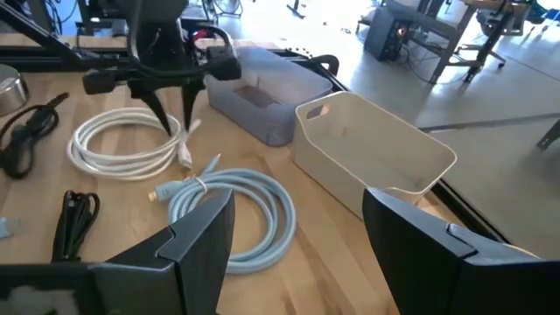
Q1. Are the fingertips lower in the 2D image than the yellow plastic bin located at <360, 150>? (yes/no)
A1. Yes

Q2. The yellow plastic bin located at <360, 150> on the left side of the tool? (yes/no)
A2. No

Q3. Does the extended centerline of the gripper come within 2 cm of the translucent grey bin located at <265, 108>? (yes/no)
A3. No

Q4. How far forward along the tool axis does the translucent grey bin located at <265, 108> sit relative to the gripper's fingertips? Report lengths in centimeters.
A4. Roughly 32.7 cm

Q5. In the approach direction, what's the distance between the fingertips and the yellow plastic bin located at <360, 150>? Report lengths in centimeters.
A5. Roughly 35.2 cm

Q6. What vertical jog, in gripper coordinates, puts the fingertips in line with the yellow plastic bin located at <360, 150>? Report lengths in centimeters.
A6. Down: 10.2 cm

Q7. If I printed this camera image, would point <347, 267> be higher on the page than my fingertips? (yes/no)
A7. No

